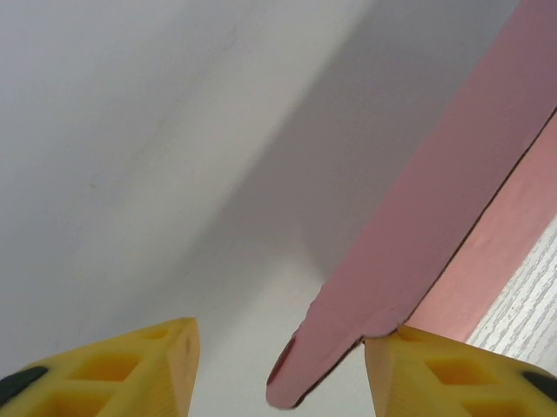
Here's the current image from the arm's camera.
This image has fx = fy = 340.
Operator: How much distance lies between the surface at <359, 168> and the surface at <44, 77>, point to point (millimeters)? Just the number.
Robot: 246
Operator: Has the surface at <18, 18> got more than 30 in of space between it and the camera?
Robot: No
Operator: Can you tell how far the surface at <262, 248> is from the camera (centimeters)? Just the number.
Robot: 21.8
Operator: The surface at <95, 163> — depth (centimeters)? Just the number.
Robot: 24.4
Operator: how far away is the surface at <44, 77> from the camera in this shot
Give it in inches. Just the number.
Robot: 10.2
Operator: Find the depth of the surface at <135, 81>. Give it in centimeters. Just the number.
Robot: 24.6
